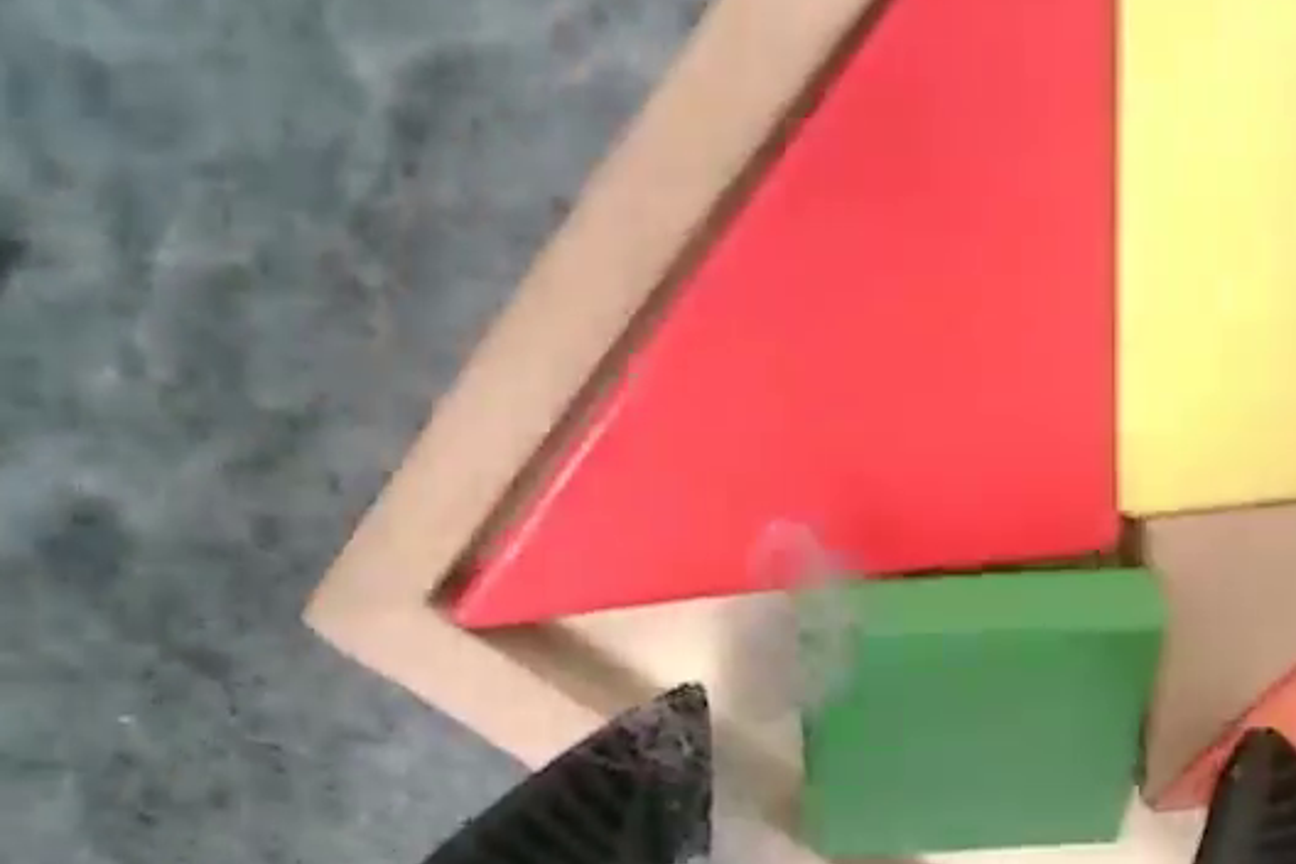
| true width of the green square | 1.3 inches |
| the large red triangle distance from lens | 4.2 inches |
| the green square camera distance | 4.6 inches |
